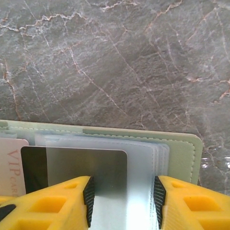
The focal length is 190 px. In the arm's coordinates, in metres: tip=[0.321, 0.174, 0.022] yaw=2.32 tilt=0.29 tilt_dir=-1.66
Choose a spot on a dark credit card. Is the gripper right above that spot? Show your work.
Dark credit card: pixel (88, 168)
Spot straight below the gripper: (125, 180)
Gap right in the picture ≈ -0.019 m
Gap up in the picture ≈ 0.006 m
Picture right, in the arm's axes = (cos(yaw), sin(yaw)) = (cos(2.32), sin(2.32)) = (-0.681, 0.732)
Picture up, in the arm's axes = (-sin(yaw), cos(yaw)) = (-0.732, -0.681)
Move = gap right · picture right + gap up · picture up = -0.019 · (-0.681, 0.732) + 0.006 · (-0.732, -0.681) = (0.009, -0.018) m
Goal = tip + move = (0.321, 0.174) + (0.009, -0.018) = (0.330, 0.156) m
Distance to move = √(0.009² + (-0.018)²) = 0.02012 m
Lined up (within 0.02 m)? 0.02012 ≥ 0.02, so no
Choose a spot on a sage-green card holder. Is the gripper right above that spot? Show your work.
Sage-green card holder: pixel (181, 153)
Spot straight below the gripper: (125, 180)
Gap right in the picture ≈ 0.027 m
Gap up in the picture ≈ 0.014 m
Picture right, in the arm's axes = (cos(yaw), sin(yaw)) = (cos(2.32), sin(2.32)) = (-0.681, 0.732)
Picture up, in the arm's axes = (-sin(yaw), cos(yaw)) = (-0.732, -0.681)
Move = gap right · picture right + gap up · picture up = 0.027 · (-0.681, 0.732) + 0.014 · (-0.732, -0.681) = (-0.029, 0.010) m
Goal = tip + move = (0.321, 0.174) + (-0.029, 0.010) = (0.292, 0.184) m
Distance to move = √((-0.029)² + 0.010²) = 0.031 m
Lined up (within 0.02 m)? 0.031 ≥ 0.02, so no
